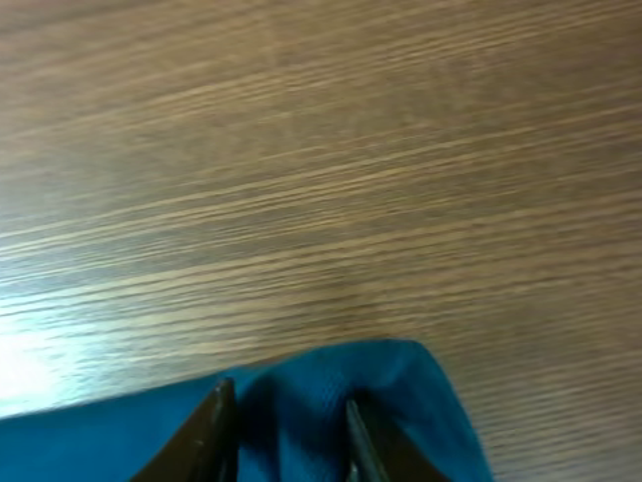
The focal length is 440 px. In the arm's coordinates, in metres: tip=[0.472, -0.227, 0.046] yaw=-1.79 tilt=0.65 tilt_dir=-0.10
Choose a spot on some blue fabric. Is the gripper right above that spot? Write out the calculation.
Blue fabric: pixel (91, 442)
Going straight down, the gripper lands at: (310, 377)
Offset right in the image ≈ -0.078 m
Offset up in the image ≈ -0.024 m
Image right, in the arm's axes = (cos(yaw), sin(yaw)) = (cos(-1.79), sin(-1.79)) = (-0.217, -0.976)
Image up, in the arm's axes = (-sin(yaw), cos(yaw)) = (0.976, -0.217)
Move = offset right × image right + offset up × image up = -0.078 × (-0.217, -0.976) + (-0.024) × (0.976, -0.217) = (-0.006, 0.081) m
New position = tip + move = (0.472, -0.227) + (-0.006, 0.081) = (0.466, -0.146) m
Length of the move = √((-0.006)² + 0.081²) = 0.081 m
Lined up (within 0.02 m)? 0.081 ≥ 0.02, so no
